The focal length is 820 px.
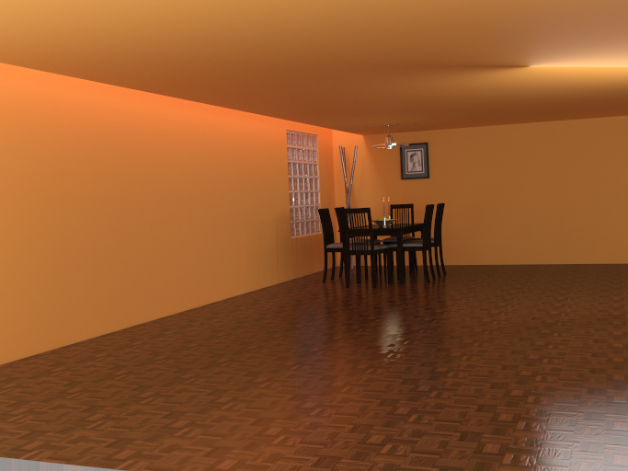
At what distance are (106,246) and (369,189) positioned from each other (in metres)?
5.41

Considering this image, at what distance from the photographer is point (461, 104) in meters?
7.52

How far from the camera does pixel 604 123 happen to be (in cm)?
975

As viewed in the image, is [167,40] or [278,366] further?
[278,366]

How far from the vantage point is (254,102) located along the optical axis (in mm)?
6574

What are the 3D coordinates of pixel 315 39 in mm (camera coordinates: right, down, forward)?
(9, -988, 4077)

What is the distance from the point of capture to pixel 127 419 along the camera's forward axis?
350cm

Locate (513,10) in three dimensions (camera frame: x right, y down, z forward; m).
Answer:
(0.89, -1.01, 3.68)

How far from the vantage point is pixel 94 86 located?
575 cm

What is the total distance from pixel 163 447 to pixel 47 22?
182 centimetres

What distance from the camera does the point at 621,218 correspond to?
9.76 meters

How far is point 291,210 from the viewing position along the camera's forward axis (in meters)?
9.46

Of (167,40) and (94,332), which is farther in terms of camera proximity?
(94,332)

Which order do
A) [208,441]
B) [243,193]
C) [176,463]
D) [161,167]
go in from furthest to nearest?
[243,193]
[161,167]
[208,441]
[176,463]

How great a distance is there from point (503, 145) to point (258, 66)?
19.5 ft

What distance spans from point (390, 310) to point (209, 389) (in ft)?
9.14

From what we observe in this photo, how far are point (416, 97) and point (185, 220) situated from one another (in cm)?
221

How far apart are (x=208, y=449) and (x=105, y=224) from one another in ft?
10.4

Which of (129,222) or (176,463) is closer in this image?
(176,463)

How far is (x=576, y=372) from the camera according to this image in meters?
4.15

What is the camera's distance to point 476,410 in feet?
11.4

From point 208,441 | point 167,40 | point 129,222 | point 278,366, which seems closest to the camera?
point 208,441

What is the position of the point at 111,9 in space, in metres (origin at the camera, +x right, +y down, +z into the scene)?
(-0.82, -0.91, 3.23)
